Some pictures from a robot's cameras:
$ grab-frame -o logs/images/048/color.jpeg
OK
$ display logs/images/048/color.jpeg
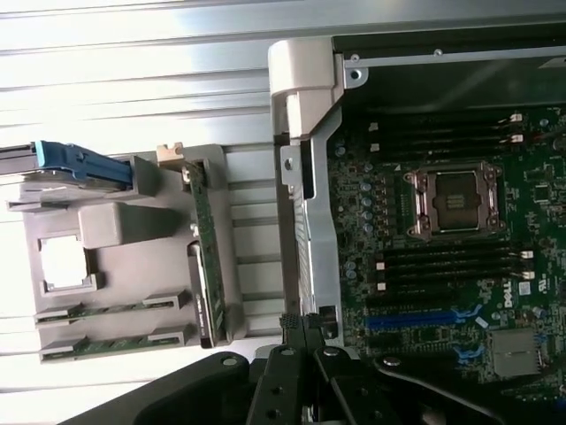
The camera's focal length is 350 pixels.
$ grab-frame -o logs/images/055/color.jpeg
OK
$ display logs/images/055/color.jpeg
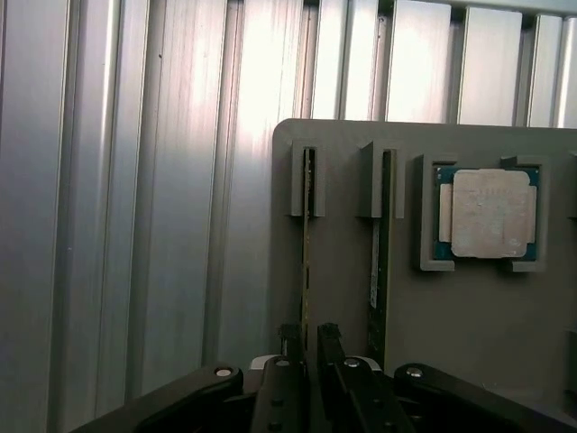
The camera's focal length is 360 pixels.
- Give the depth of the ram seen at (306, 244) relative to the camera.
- 17.0cm
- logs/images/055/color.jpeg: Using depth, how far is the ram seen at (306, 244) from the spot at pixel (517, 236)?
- 10.4cm
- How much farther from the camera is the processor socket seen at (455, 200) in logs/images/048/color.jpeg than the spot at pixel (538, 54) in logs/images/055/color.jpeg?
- 15.9cm
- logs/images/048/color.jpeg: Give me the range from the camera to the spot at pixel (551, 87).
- 30.3cm
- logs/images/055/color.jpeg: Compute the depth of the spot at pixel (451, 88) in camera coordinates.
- 19.2cm
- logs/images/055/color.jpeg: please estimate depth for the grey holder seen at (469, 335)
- 18.6cm
